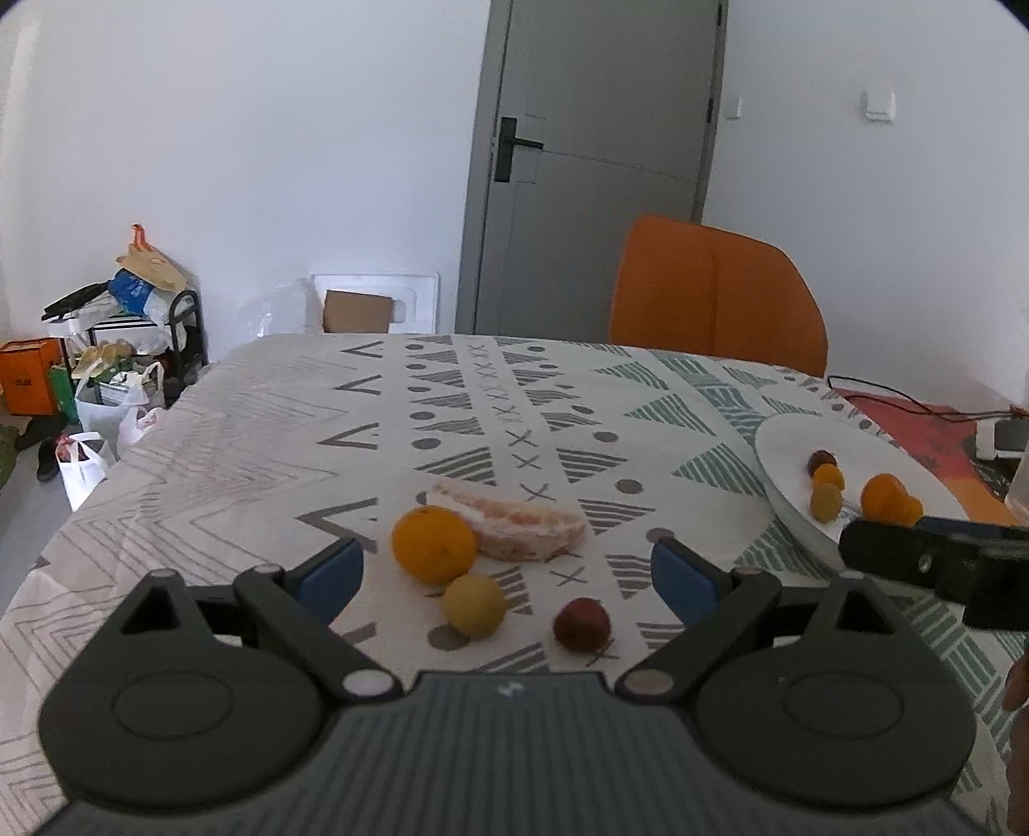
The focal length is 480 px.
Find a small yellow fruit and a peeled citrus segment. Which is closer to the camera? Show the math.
Small yellow fruit: pixel (473, 604), depth ≈ 18.4 cm
Peeled citrus segment: pixel (514, 527), depth ≈ 22.8 cm
Depths: 18.4 < 22.8
Closer to the camera: small yellow fruit
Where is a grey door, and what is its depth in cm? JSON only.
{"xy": [591, 161], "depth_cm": 145.6}
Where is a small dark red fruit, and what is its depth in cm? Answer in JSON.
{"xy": [582, 624], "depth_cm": 18.1}
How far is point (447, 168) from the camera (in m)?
1.415
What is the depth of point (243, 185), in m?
1.310
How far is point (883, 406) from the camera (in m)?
0.530
